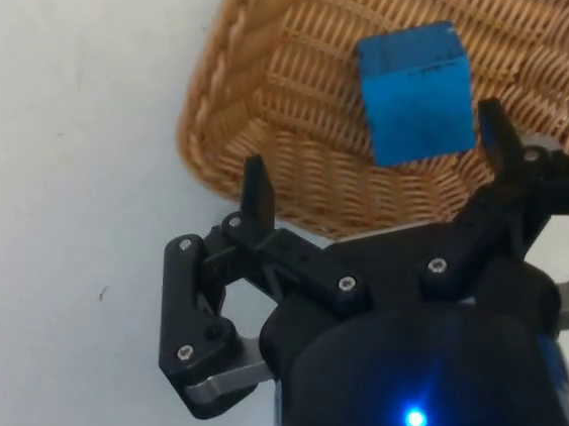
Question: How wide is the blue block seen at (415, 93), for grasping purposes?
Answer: around 4.9 cm

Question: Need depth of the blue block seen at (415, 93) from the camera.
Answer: around 28.9 cm

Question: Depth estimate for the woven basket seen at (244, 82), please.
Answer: around 32.7 cm

